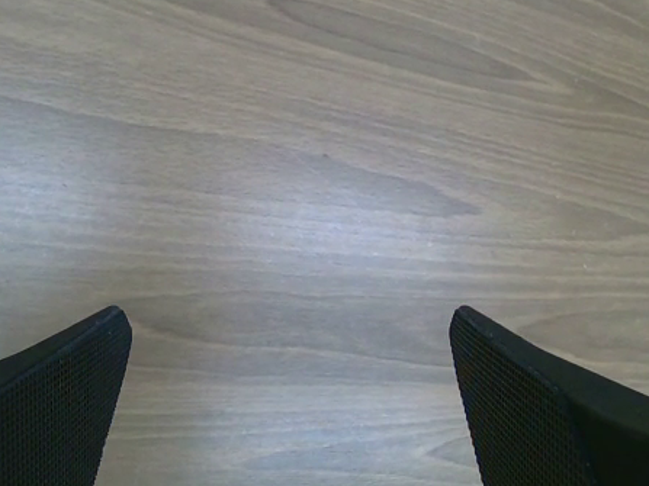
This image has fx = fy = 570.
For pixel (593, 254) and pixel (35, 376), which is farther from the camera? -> pixel (593, 254)
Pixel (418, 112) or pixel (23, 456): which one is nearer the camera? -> pixel (23, 456)
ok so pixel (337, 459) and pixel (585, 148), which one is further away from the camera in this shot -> pixel (585, 148)
